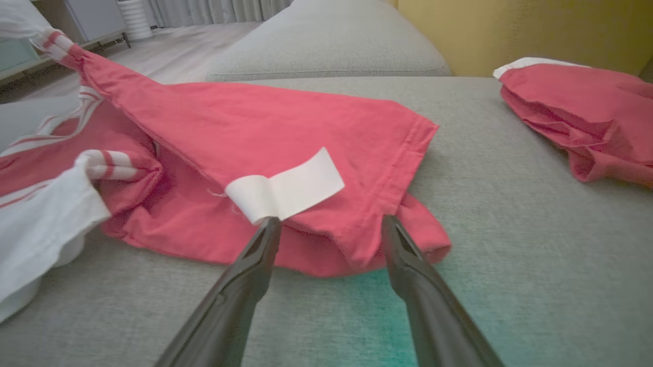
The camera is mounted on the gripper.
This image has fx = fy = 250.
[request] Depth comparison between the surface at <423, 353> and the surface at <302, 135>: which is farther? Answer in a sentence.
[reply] The surface at <302, 135> is further.
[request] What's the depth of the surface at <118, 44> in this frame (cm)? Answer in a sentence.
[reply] It's about 247.0 centimeters away.
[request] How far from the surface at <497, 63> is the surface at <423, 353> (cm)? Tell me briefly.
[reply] 58.3 centimeters or so.
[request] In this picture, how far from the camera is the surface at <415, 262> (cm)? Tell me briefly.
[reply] About 8.0 centimeters from the camera.
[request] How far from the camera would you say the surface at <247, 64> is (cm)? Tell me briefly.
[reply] 51.6 centimeters.
